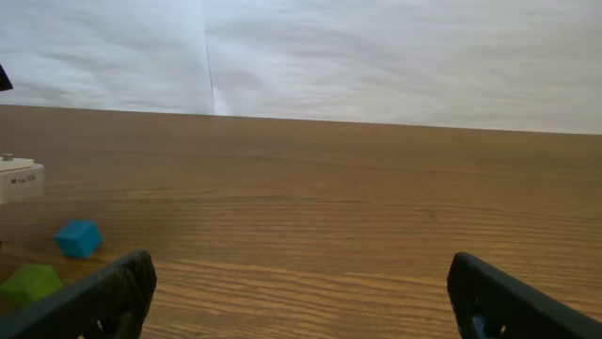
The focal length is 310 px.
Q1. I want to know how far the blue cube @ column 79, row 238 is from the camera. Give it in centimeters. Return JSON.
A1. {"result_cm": 31}

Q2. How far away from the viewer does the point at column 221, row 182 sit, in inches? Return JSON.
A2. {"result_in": 17}

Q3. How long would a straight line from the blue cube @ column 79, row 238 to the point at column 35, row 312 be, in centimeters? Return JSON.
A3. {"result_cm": 30}

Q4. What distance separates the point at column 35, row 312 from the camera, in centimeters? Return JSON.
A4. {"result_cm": 6}

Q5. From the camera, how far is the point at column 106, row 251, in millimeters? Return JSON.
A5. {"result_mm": 328}

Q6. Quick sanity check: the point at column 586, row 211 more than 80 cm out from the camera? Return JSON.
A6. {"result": false}

